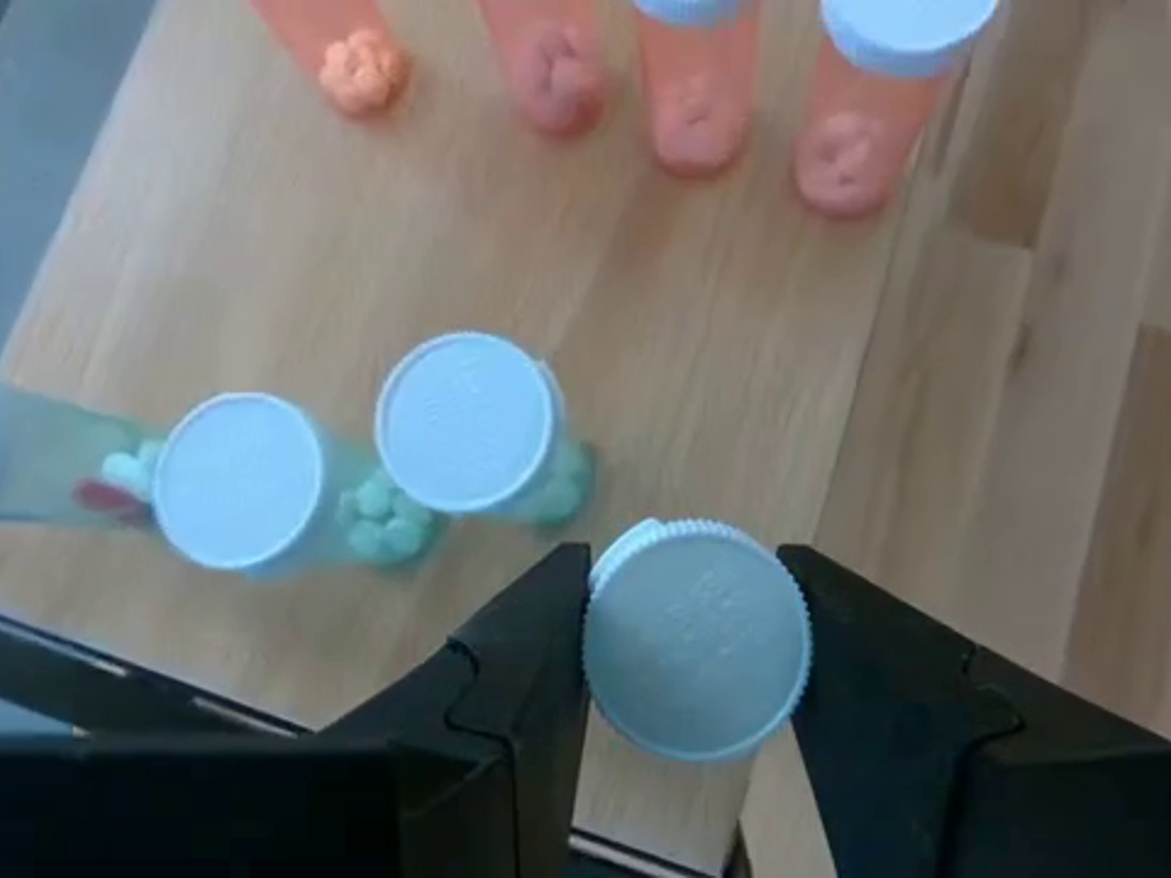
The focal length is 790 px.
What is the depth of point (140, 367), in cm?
18.8
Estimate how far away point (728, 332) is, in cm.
17.6
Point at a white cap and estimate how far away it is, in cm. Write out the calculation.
Location: (698, 618)
Edge pixels: (693, 760), (702, 523)
Apparent span = √((702 − 693)² + (760 − 523)²) = 237 px
Actual span ≈ 2.6 cm
Depth = focal length × actual span ÷ apparent span = 790 × 2.6 ÷ 237 = 8.7 cm
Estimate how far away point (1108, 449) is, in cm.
30.4
